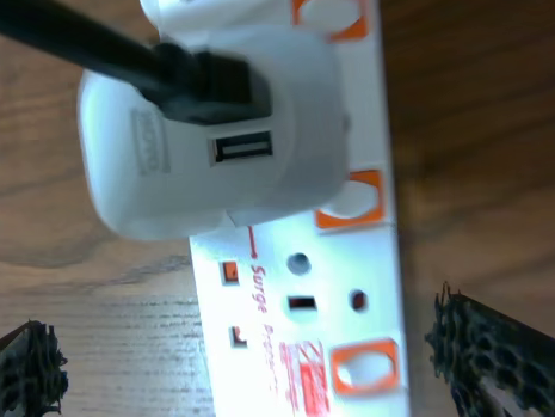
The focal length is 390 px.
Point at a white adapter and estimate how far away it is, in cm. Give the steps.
Location: (185, 178)
Edges: (84, 154), (342, 108)
Size in pixels = √((342 - 84)² + (154 - 108)²) = 262 px
Actual size ≈ 6.6 cm
Distance from the camera = focal length × actual size / size in pixels = 390 × 6.6 / 262 = 9.8 cm
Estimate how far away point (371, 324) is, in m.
0.125
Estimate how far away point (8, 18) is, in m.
0.033
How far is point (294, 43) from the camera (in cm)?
8.9
